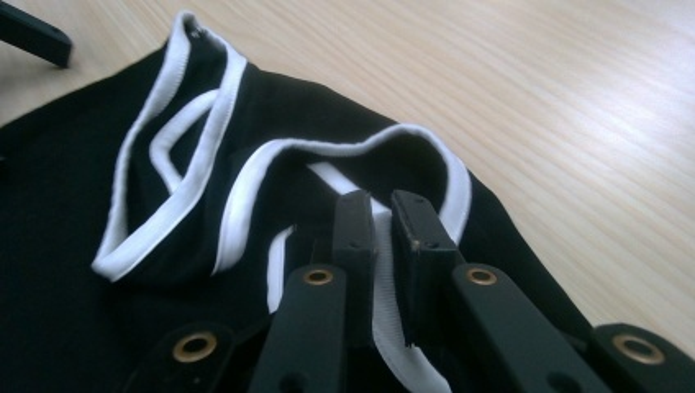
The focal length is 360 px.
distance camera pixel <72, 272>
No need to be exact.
Around 6 inches
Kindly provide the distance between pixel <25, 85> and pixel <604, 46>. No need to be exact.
Around 15 inches
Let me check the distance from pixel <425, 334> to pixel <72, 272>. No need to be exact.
Around 6 inches
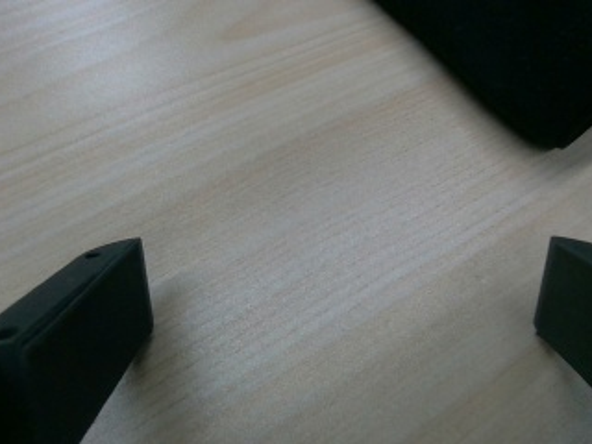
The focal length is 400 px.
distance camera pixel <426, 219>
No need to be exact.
Around 5 inches
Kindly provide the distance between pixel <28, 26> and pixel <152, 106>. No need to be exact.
Around 3 inches
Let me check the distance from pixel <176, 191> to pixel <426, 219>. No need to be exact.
Around 3 inches
